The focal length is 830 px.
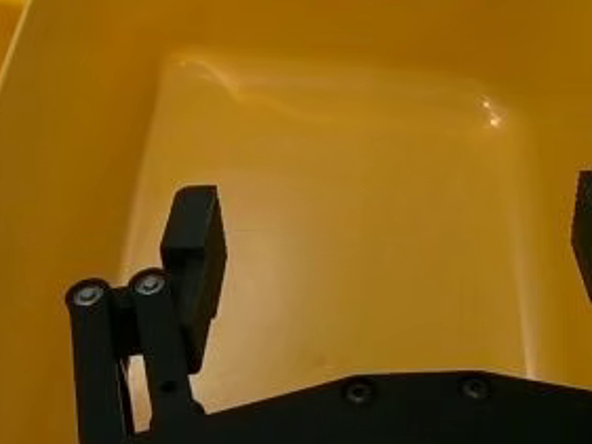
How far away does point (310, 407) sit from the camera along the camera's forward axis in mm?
124

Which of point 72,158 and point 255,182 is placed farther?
point 255,182

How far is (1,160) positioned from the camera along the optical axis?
0.241 m

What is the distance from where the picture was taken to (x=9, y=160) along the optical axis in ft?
0.810

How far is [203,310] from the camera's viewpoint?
6.52 inches

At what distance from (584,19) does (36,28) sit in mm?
197

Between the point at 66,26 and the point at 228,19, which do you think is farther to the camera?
the point at 228,19

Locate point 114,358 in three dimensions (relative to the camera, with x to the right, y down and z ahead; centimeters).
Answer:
(-3.1, 2.3, 15.0)

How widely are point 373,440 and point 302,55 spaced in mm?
280

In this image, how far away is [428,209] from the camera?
1.169 ft

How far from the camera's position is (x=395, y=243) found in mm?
348

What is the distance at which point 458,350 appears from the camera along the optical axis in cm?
33.1

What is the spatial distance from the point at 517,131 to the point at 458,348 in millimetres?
105

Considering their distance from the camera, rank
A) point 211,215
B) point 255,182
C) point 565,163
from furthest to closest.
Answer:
point 255,182 > point 565,163 > point 211,215

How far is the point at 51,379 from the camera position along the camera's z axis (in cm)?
28.7

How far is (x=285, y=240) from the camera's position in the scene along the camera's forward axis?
34.6 centimetres

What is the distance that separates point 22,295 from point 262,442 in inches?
6.41

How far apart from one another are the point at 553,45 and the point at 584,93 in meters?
0.035

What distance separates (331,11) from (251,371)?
15.4 centimetres

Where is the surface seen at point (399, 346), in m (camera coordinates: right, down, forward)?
(0.041, 0.048, 0.330)

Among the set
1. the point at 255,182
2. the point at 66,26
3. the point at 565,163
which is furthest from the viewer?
the point at 255,182

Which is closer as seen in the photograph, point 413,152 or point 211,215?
point 211,215

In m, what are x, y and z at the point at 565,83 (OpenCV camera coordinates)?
(0.110, -0.056, 0.326)
